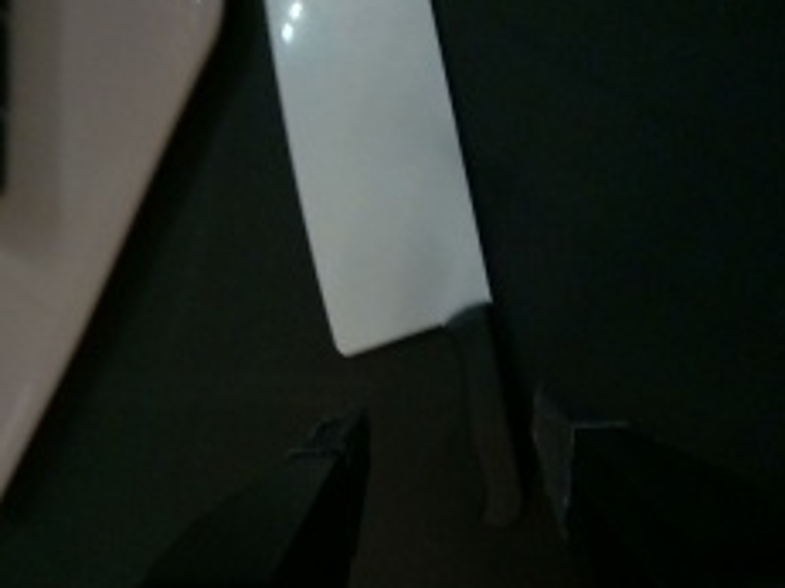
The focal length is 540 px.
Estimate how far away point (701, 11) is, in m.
0.13
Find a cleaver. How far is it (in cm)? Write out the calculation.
Position in the image: (372, 130)
Endpoints: (310, 238), (470, 206)
Span in pixels = sqrt((470 - 310)^2 + (238 - 206)^2) = 163 px
Actual span ≈ 4.7 cm
Distance from the camera = focal length * actual span / span in pixels = 540 * 4.7 / 163 = 15.6 cm
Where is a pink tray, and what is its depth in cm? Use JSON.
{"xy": [76, 249], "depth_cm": 17.0}
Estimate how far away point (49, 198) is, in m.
0.17
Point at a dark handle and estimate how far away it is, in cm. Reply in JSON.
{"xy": [491, 436], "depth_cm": 15.5}
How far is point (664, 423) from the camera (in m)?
0.15
